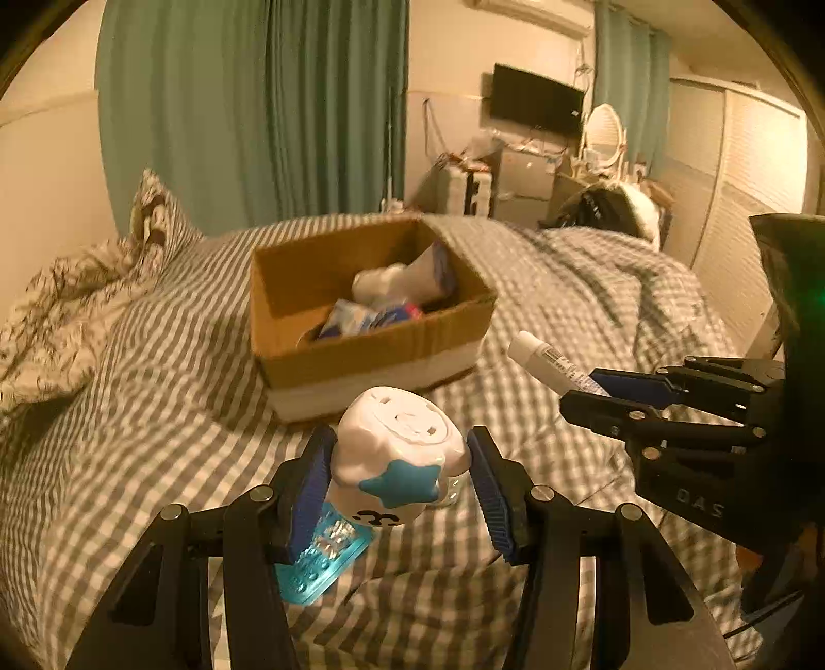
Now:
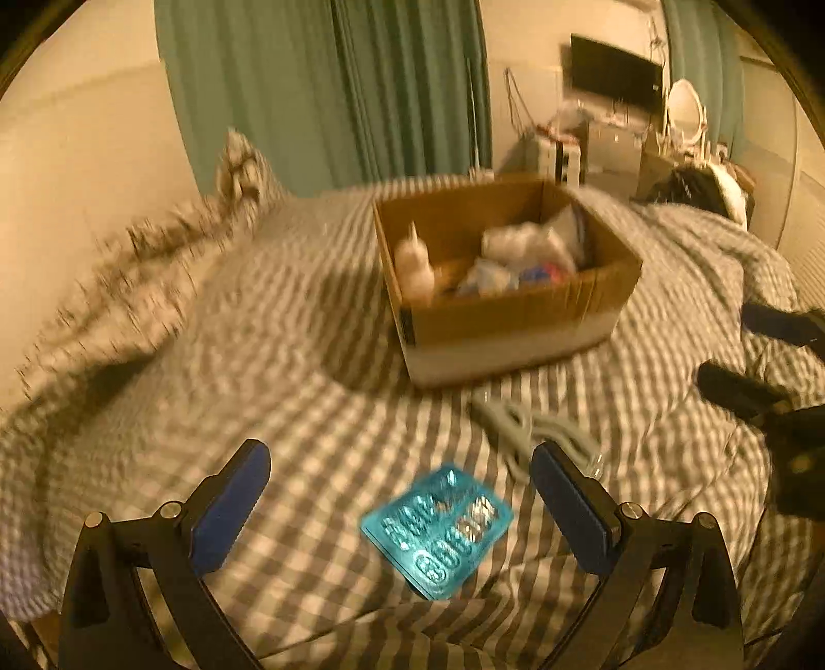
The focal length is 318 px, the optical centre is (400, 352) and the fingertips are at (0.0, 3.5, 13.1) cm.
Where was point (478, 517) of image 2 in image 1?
[337, 537]
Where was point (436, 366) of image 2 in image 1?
[297, 406]
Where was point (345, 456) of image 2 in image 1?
[216, 485]
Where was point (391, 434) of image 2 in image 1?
[258, 466]
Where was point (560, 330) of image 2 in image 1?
[410, 367]
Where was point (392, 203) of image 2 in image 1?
[268, 255]
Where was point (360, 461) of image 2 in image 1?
[228, 489]
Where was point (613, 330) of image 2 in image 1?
[478, 359]
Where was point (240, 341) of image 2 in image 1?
[140, 384]
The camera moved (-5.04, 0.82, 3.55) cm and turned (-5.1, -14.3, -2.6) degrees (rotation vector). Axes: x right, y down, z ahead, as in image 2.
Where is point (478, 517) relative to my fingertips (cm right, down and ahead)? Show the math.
Match in image 1: (337, 537)
Lens distortion: too large to triangulate
Depth by eye ≈ 18.3 cm
Right of the camera ≈ 5.1 cm
Down from the camera ≈ 10.7 cm
Offset = (right, down, depth) - fingertips = (5.1, 10.7, 18.3) - (0.0, 3.5, 13.1) = (5.1, 7.2, 5.2) cm
Between the fingers? no
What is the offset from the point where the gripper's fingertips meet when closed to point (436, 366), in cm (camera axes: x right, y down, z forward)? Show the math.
Match in image 1: (297, 406)
Lens distortion: too large to triangulate
Depth by eye ≈ 24.0 cm
Right of the camera = (x - centre x) * depth / focal length = (436 - 400) * 24.0 / 318 = 2.7 cm
Down from the camera = (y - centre y) * depth / focal length = (366 - 352) * 24.0 / 318 = 1.1 cm
Offset = (right, down, depth) - fingertips = (2.7, 1.1, 24.0) - (0.0, 3.5, 13.1) = (2.7, -2.4, 10.9) cm
Between the fingers? no
